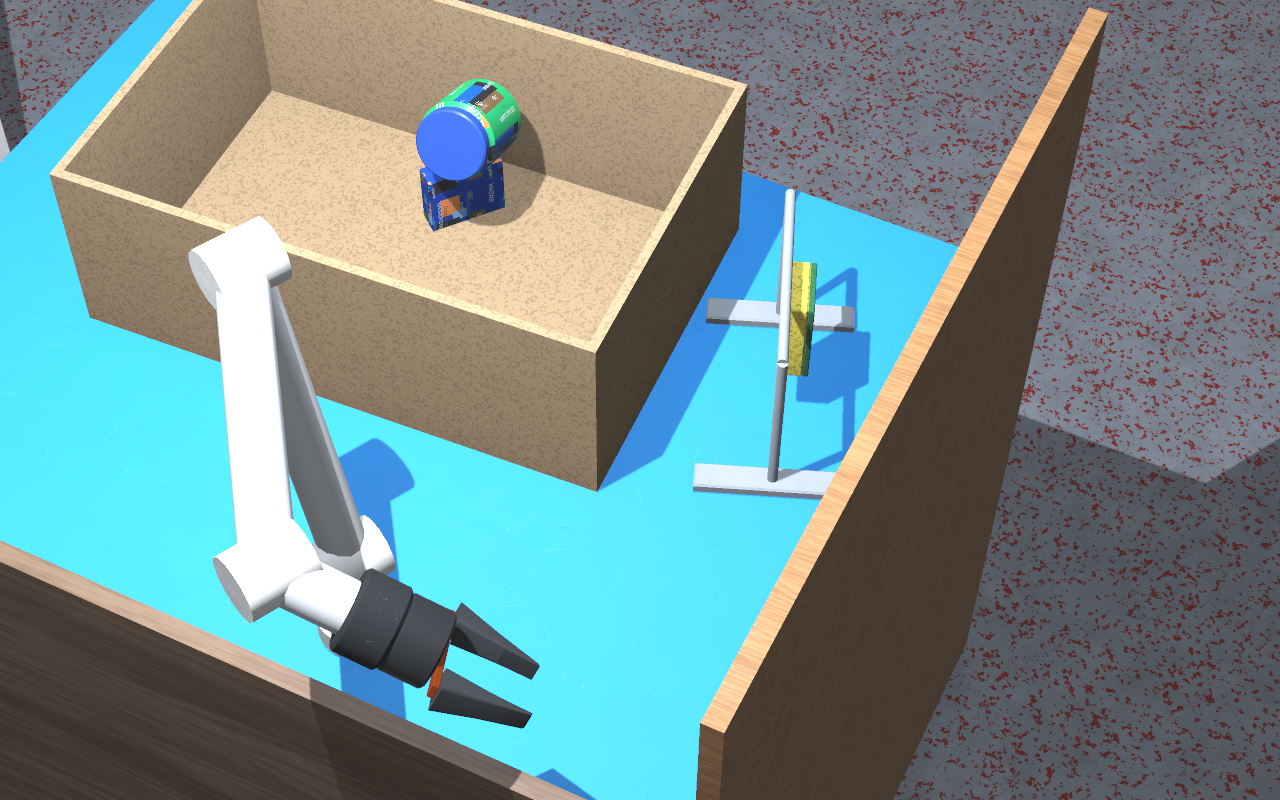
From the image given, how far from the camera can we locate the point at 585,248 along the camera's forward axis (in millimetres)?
2465

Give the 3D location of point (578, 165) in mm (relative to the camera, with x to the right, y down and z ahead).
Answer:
(-70, -265, 2502)

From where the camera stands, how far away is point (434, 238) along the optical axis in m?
2.473

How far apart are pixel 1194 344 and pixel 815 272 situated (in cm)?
134.4

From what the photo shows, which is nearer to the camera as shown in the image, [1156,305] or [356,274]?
[356,274]

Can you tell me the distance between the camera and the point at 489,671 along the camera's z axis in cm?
212.1

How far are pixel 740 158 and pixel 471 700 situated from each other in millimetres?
861

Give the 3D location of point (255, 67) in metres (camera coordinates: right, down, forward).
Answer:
(-0.445, -0.385, 2.563)

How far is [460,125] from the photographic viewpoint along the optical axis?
2333 mm

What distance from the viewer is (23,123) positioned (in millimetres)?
3670

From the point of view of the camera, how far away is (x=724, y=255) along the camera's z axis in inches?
96.98

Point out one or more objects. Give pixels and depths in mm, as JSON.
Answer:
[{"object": "jar", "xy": [468, 130], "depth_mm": 2332}]

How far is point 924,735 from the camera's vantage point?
295.2 centimetres

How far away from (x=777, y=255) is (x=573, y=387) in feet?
1.372

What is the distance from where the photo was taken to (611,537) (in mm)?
2221

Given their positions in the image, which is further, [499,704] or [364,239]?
[364,239]

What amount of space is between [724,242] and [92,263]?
0.679 m

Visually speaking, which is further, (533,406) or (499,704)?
(533,406)
